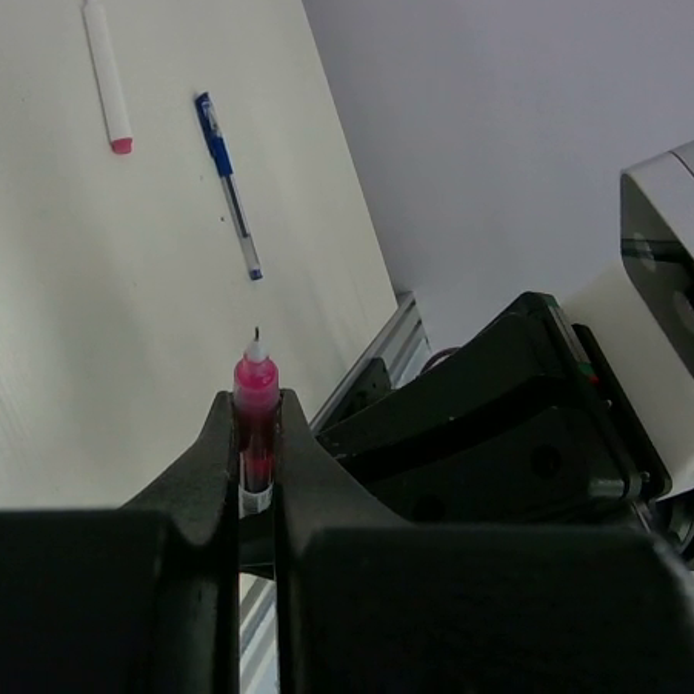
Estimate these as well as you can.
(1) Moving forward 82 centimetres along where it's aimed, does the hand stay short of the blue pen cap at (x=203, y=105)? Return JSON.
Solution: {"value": false}
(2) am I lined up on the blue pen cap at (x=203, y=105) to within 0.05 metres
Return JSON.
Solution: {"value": false}
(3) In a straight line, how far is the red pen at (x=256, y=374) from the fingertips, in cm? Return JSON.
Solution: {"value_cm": 3.0}
